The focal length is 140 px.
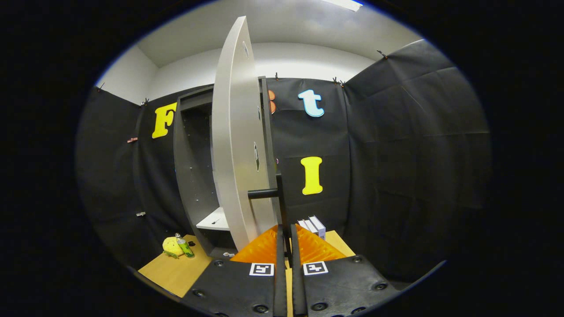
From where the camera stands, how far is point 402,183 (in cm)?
62.6

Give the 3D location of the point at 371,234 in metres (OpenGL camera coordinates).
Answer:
(0.644, -0.605, -0.822)

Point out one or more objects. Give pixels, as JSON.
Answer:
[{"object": "dark door handle", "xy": [264, 193]}]

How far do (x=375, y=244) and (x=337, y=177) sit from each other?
0.700 m

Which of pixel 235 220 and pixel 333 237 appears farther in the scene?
pixel 333 237

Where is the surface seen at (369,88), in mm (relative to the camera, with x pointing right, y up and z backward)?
(575, 593, -730)

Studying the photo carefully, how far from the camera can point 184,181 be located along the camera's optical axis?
1.449 feet

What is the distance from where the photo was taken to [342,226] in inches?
41.27

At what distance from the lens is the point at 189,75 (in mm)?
780

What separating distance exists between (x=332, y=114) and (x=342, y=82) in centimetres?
40.8

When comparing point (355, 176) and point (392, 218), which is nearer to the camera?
point (392, 218)

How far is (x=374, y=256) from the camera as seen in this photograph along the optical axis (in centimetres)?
72.5

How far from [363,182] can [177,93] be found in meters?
1.617

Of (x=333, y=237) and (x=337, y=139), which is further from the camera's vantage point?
(x=337, y=139)

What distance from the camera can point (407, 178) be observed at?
598 mm

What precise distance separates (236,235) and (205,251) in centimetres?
56.9

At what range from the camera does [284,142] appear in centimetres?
96.5

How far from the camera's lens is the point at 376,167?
2.702ft
